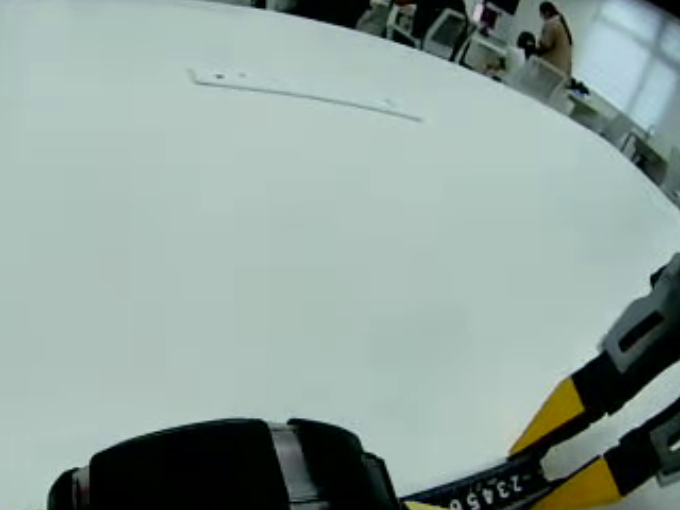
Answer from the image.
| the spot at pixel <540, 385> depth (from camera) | 256 millimeters |
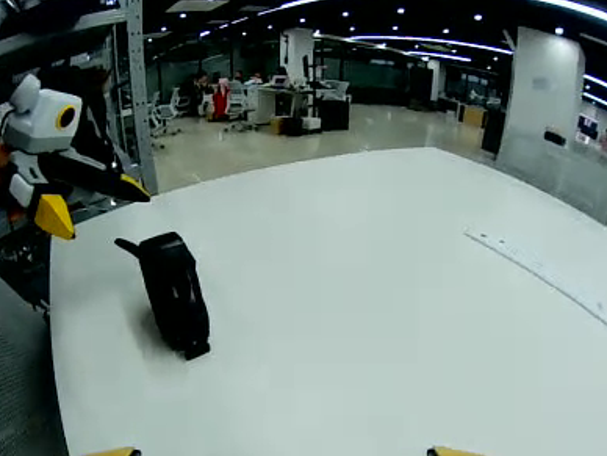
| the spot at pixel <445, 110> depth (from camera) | 6049 millimeters |
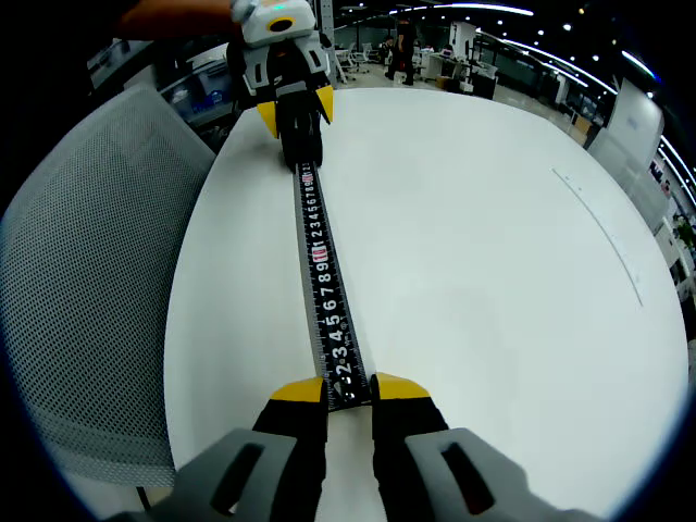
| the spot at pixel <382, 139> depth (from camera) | 285 millimeters |
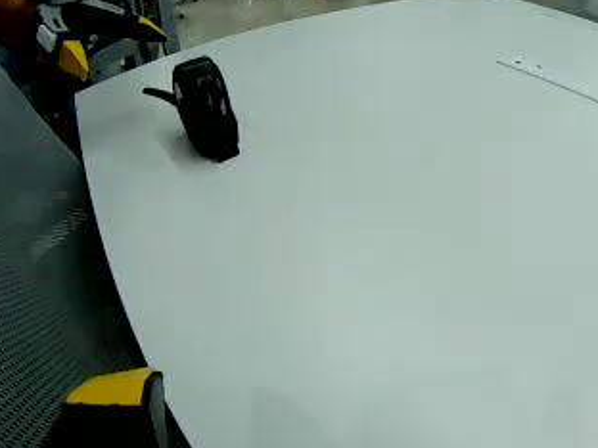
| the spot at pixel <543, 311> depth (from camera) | 217 millimeters |
